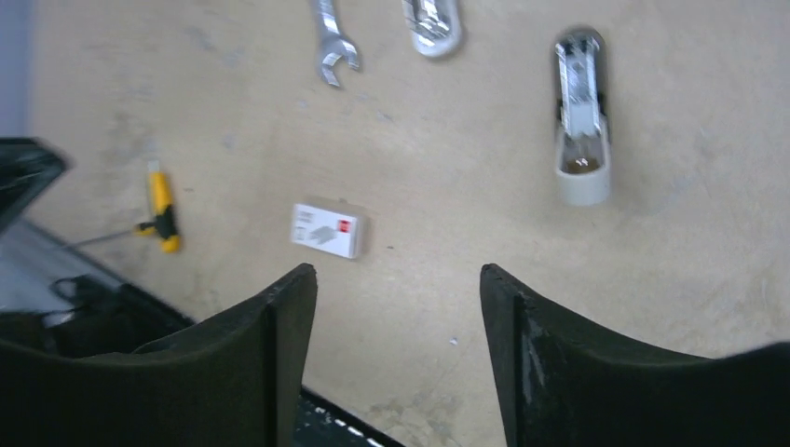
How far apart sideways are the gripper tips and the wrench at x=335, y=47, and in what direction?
Left by 4.6 cm
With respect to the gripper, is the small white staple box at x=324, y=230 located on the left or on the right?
Left
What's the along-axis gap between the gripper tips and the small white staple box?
10.4 cm
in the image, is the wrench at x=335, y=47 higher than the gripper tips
Yes
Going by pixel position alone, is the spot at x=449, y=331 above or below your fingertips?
Below
